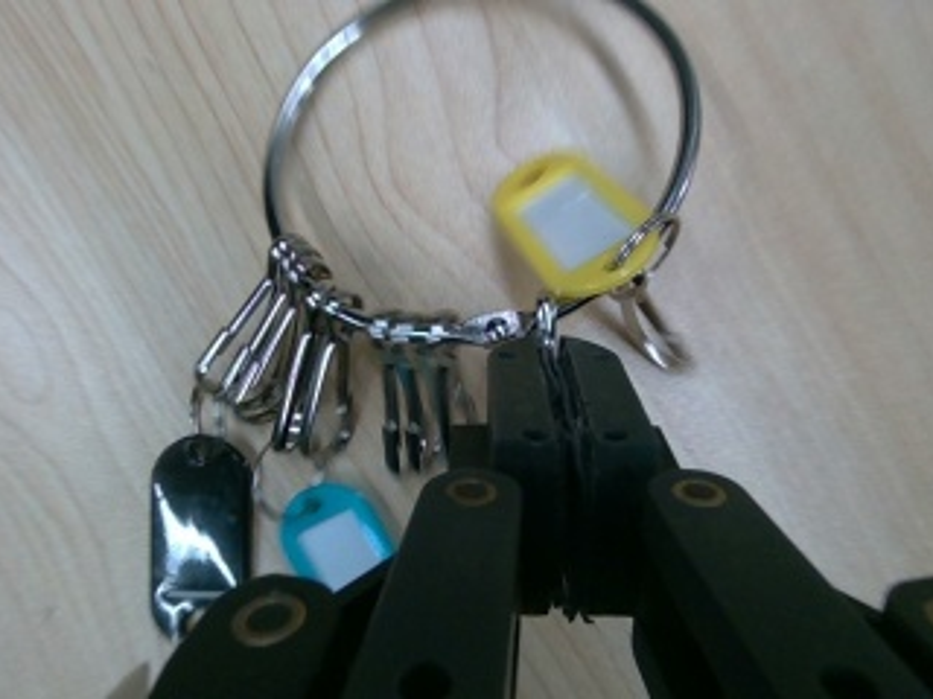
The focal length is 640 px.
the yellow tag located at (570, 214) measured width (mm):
26
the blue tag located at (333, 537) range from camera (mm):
131
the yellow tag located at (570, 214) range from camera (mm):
137
